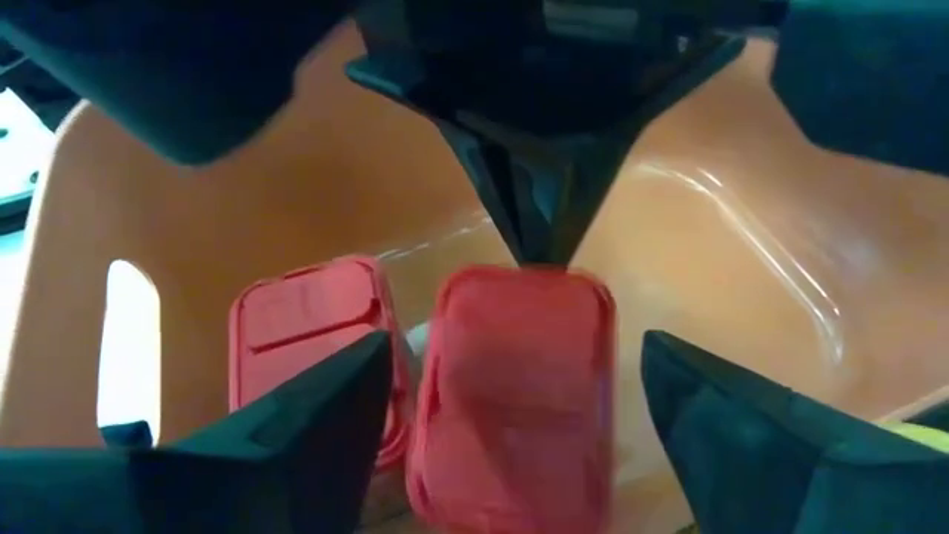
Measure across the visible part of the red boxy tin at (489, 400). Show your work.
True size ≈ 4.6 cm
Edges: (419, 399), (611, 403)
Size in pixels = √((611 - 419)² + (403 - 399)²) = 192 px
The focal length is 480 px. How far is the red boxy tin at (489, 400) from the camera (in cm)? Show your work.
Depth = focal length × true size / size in pixels = 480 × 4.6 / 192 = 11.5 cm
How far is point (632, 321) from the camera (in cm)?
21.6
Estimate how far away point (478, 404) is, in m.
0.114
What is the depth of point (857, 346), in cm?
19.2
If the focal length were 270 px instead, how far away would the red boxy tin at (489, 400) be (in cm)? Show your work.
Depth = focal length × true size / size in pixels = 270 × 4.6 / 192 = 6.5 cm
